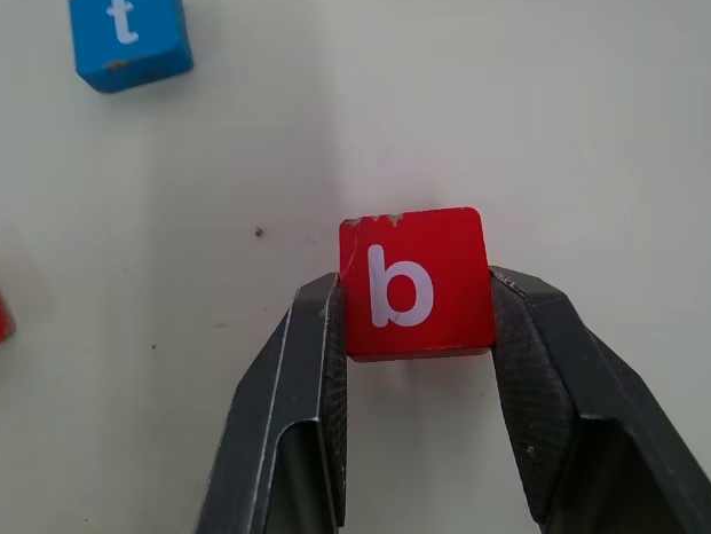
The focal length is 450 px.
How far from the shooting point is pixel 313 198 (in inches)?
4.81

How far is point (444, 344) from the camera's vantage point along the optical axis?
9.3 cm

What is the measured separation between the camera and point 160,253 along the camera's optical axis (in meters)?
0.123

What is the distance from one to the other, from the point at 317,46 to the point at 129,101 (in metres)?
0.059

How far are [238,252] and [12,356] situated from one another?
0.213ft

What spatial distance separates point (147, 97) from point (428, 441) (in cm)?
12.4

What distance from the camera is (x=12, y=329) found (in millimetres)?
120

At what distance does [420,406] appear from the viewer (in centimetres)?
10.2

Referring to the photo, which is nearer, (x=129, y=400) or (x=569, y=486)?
(x=569, y=486)

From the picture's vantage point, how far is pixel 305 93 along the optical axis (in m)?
0.133

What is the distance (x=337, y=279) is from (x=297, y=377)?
36mm

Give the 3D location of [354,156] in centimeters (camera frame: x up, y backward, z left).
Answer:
(3.1, -12.6, 0.0)

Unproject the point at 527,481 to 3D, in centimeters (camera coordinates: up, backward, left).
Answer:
(-3.6, -7.4, -2.9)

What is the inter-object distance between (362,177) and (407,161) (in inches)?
0.52

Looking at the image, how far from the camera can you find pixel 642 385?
6.3 centimetres

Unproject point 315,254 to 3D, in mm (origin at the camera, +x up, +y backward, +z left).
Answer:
(3, -116, 10)

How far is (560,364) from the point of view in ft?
0.211

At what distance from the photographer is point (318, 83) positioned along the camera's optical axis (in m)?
0.135

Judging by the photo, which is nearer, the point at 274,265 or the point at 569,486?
the point at 569,486

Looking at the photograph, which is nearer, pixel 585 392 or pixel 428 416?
pixel 585 392

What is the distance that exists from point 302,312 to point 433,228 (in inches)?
1.49
